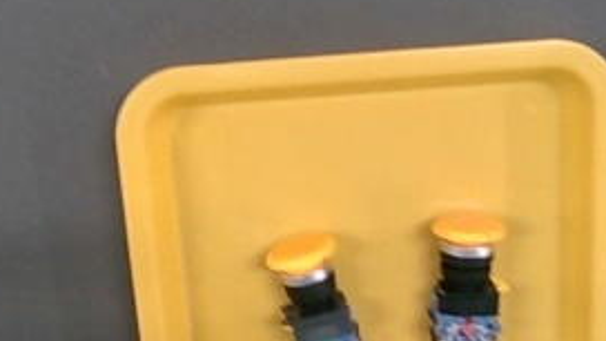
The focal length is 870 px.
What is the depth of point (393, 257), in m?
0.501
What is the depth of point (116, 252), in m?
0.505
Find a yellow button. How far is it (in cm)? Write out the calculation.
Location: (299, 255)
Edge pixels: (268, 265), (334, 243)
Size in the image = √((334 − 268)² + (265 − 243)²) = 70 px
Physical size ≈ 3.8 cm
Depth = focal length × physical size / size in the image = 870 × 3.8 / 70 = 47.2 cm
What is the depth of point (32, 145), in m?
0.490
